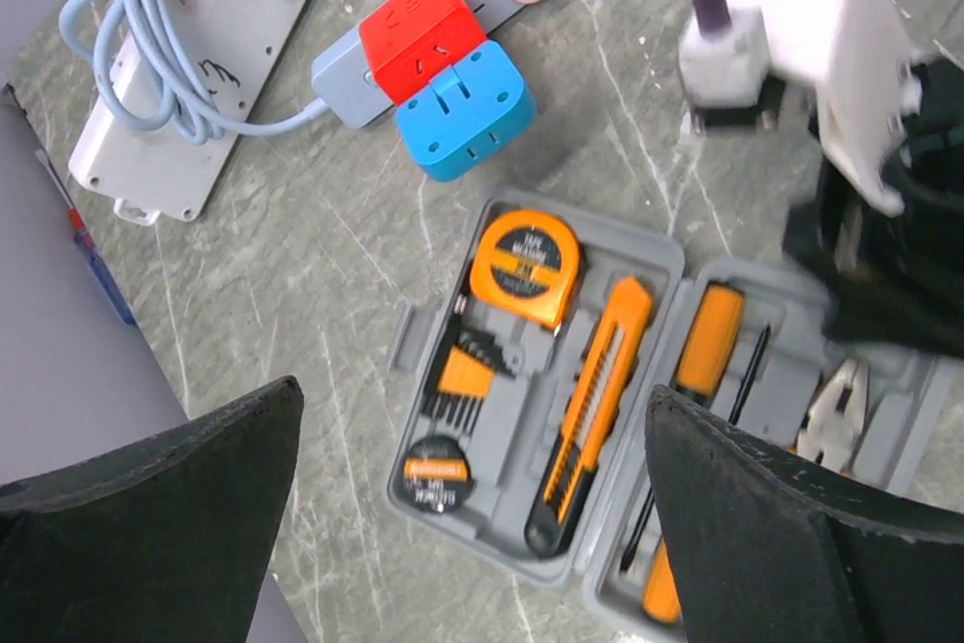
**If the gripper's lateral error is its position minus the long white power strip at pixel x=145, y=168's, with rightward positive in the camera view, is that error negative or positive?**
Positive

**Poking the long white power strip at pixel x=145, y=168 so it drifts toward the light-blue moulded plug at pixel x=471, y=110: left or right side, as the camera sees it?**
Left

